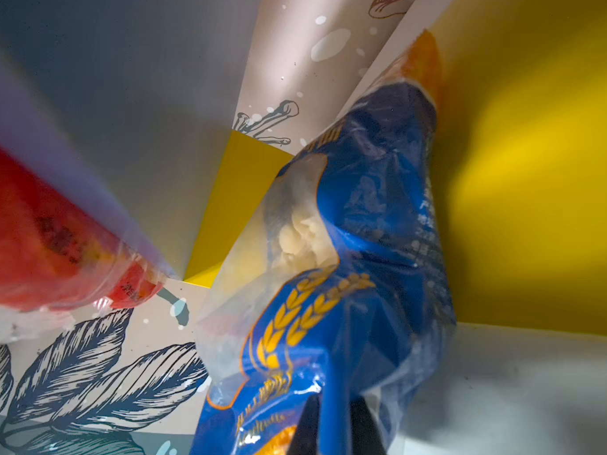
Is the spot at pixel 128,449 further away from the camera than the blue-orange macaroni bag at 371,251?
Yes.
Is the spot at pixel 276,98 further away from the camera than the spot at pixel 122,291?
Yes.
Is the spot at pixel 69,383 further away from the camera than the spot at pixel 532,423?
Yes.
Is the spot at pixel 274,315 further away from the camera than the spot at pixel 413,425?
No.
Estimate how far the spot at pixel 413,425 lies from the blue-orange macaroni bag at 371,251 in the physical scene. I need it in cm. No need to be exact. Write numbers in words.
Nine centimetres.
